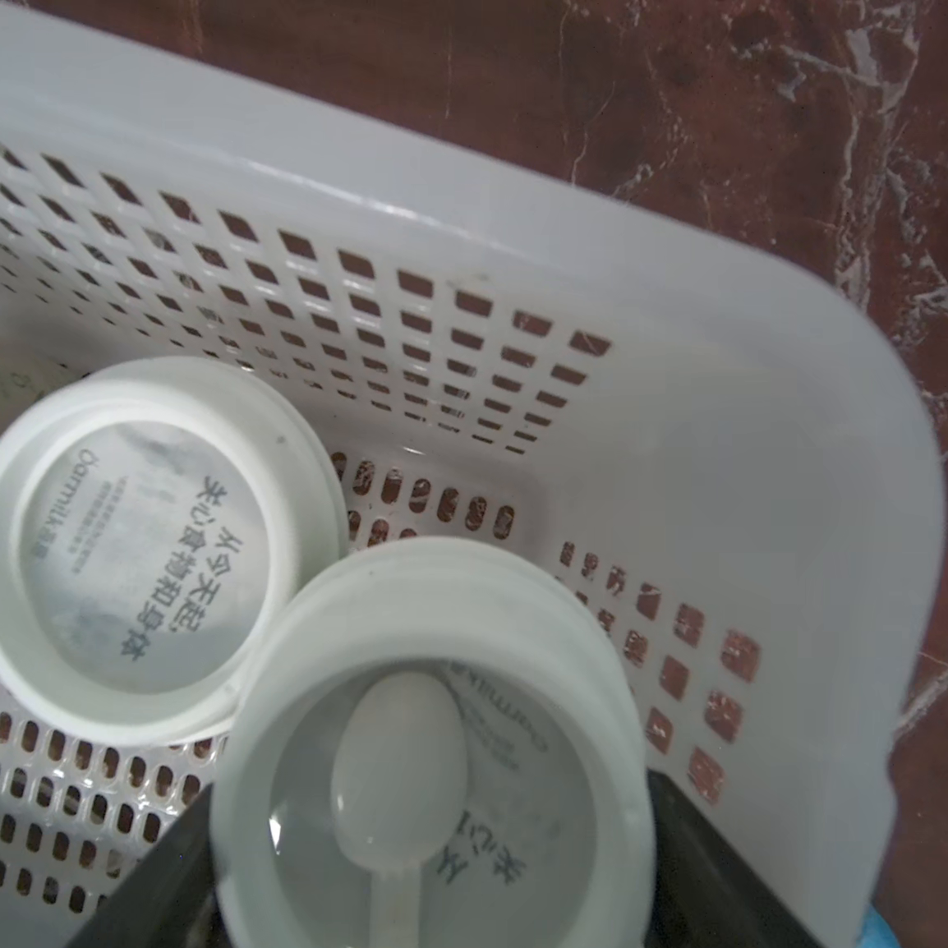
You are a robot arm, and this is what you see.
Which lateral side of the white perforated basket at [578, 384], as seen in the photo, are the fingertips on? Left.
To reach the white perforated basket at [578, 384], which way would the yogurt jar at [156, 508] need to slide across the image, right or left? Right.
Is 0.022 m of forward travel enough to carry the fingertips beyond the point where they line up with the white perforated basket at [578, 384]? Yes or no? No.
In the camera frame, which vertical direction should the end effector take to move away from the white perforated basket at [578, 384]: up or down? Down.
